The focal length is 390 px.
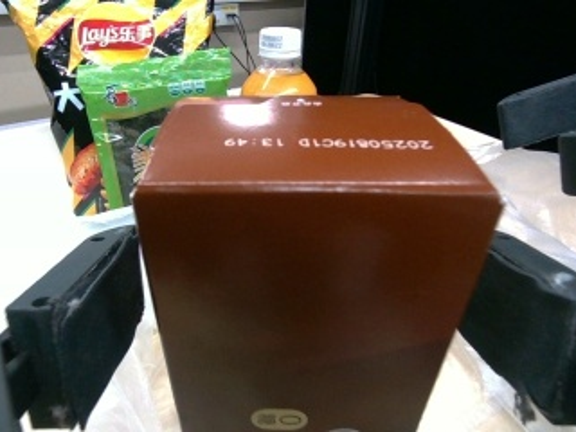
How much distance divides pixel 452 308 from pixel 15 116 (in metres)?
1.641

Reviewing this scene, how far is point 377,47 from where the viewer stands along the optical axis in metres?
1.405

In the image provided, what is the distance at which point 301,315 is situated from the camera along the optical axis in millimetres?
68

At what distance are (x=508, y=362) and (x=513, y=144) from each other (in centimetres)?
14.5

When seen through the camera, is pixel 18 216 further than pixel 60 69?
Yes

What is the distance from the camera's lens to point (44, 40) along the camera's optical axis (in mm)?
288

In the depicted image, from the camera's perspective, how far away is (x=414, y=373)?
7.7 cm

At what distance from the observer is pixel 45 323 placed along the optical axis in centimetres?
5.9

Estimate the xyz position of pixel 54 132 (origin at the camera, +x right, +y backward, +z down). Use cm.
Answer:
(-19.4, -31.2, -7.0)

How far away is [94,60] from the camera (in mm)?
297

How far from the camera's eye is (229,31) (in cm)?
158.6

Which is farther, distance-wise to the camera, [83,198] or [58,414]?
[83,198]

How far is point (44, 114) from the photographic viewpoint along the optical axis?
137.1 centimetres

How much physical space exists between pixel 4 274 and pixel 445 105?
4.488ft

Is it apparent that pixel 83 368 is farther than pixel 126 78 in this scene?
No

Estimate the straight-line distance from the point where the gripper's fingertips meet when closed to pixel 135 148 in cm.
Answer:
23.0

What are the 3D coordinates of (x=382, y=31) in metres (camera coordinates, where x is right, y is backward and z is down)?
(0.329, -1.386, -0.646)

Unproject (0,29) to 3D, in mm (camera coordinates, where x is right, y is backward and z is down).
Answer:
(-917, -1185, -596)

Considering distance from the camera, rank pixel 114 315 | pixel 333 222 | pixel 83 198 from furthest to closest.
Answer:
1. pixel 83 198
2. pixel 114 315
3. pixel 333 222

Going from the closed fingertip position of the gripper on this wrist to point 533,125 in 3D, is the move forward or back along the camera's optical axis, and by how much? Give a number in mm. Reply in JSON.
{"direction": "forward", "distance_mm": 72}

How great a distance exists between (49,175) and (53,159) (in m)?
0.016

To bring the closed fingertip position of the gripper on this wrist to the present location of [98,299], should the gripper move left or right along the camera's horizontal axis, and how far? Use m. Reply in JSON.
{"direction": "left", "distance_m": 0.039}

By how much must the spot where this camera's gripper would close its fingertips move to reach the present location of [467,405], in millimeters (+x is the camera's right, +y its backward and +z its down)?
(101, -118, 103)

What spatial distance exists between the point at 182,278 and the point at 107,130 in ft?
0.874

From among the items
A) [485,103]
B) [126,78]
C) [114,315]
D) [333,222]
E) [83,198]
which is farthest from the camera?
[485,103]

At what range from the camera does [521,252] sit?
0.079 meters
